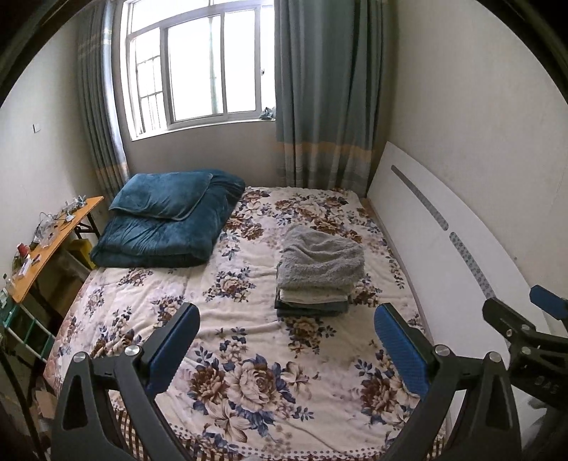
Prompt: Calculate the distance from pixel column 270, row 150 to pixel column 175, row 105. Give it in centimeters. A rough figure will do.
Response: Between pixel column 270, row 150 and pixel column 175, row 105, the distance is 101 cm.

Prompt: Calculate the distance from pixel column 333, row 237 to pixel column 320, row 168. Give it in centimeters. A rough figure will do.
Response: Between pixel column 333, row 237 and pixel column 320, row 168, the distance is 104 cm.

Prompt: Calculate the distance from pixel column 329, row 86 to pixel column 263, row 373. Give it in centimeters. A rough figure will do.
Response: Between pixel column 329, row 86 and pixel column 263, row 373, the distance is 165 cm.

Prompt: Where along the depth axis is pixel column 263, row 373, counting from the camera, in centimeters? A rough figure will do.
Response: Pixel column 263, row 373 appears at a camera distance of 58 cm.

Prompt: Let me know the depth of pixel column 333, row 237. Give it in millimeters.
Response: The estimated depth of pixel column 333, row 237 from the camera is 754 mm.

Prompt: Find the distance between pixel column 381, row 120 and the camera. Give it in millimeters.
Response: Measured from the camera, pixel column 381, row 120 is 1241 mm away.

